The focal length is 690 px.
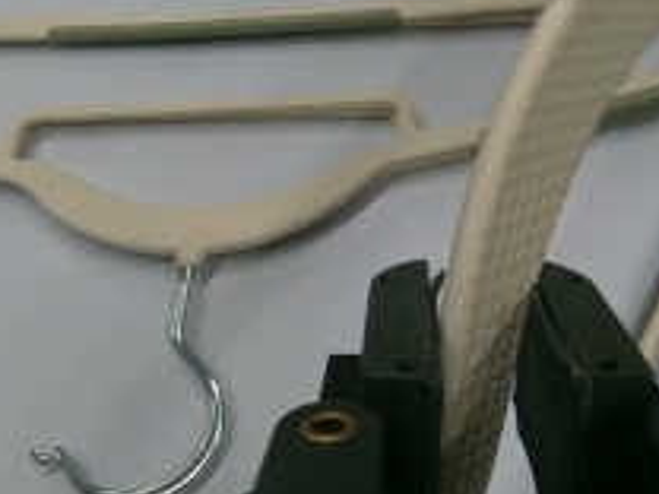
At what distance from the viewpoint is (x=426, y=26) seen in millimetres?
301

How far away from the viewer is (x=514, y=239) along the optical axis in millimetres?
86

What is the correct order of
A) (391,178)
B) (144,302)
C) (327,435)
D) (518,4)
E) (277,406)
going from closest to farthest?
(327,435) < (277,406) < (144,302) < (391,178) < (518,4)

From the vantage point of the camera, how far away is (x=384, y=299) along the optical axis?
9.4 cm

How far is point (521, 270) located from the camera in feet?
0.292

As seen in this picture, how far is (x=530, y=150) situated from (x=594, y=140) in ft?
0.628

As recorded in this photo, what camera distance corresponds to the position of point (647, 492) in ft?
0.226

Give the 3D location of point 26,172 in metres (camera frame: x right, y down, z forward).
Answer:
(-0.111, -0.027, 0.268)

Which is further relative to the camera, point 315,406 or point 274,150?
point 274,150

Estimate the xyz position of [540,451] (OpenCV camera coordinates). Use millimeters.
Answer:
(27, 26, 86)

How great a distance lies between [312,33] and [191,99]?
0.201 ft

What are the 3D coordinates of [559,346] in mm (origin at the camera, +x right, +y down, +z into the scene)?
(28, 12, 81)

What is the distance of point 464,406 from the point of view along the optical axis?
8.7 centimetres

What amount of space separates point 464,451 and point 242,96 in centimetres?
22.0

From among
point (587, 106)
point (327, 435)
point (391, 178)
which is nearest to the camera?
point (327, 435)

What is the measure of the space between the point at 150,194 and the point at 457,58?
0.136 m

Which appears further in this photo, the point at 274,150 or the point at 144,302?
the point at 274,150

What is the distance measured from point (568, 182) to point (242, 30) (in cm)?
24.1

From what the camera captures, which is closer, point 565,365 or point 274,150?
point 565,365

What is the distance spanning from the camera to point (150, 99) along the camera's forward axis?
11.41 inches

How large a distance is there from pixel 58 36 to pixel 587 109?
10.82 inches

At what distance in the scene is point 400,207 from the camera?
0.246 m

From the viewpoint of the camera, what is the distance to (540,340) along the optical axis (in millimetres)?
87
